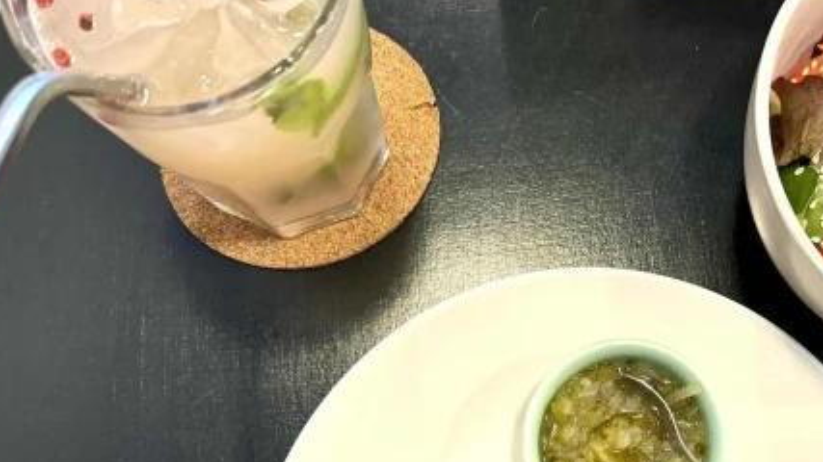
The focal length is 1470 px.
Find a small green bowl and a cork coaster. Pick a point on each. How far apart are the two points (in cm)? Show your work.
Small green bowl: pixel (538, 416), depth ≈ 49.9 cm
Cork coaster: pixel (380, 201), depth ≈ 55.1 cm
Offset across the image ≈ 9.8 cm
Depth offset = 55.1 − 49.9 = 5.2 cm
Distance = √(offset across the image² + depth offset²) = √(9.8² + 5.2²) = 11.1 cm
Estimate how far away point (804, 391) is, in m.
0.512
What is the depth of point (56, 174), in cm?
55.3
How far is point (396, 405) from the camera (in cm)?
51.1
